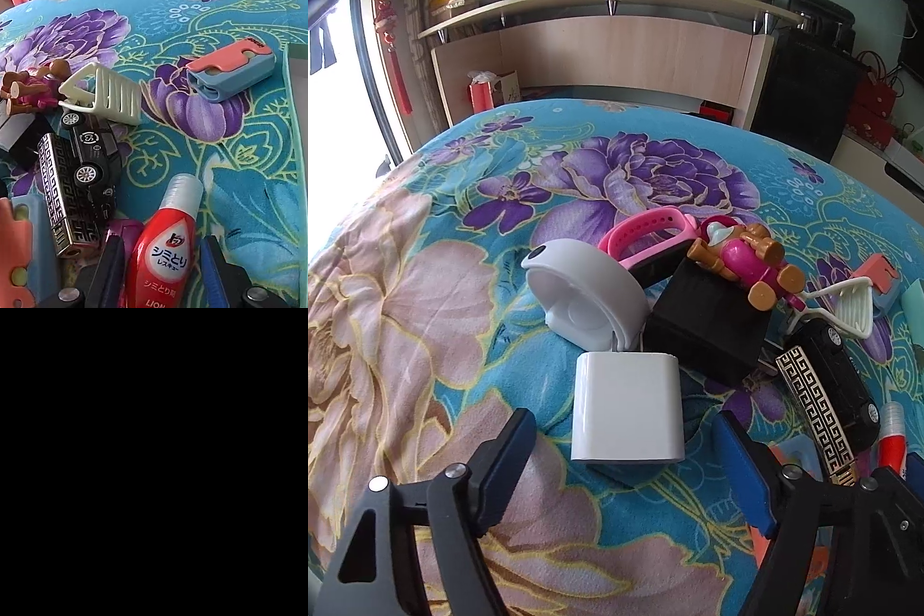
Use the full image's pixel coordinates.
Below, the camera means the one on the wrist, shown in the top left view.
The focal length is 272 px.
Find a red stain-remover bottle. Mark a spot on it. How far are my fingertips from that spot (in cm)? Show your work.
Where the fingertips would meet: pixel (161, 249), depth ~ 12.9 cm
Red stain-remover bottle: pixel (161, 264), depth ~ 11.1 cm
Forward = object depth - fingertip depth = 11.1 - 12.9 = -1.8 cm
Right of the fingertips ~ 0.0 cm
Down from the fingertips ~ 0.2 cm
Straight-line distance = sqrt(forward**2 + right**2 + down**2) = sqrt((-1.8)**2 + 0.0**2 + 0.2**2) = 1.8 cm
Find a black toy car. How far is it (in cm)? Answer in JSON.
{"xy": [94, 153], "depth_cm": 14.1}
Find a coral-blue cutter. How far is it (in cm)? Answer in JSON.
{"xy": [231, 69], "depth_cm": 18.1}
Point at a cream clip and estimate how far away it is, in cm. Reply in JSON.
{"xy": [107, 95], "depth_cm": 15.1}
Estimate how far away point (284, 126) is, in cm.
16.6
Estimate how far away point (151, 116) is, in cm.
19.0
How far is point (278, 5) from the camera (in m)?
0.25
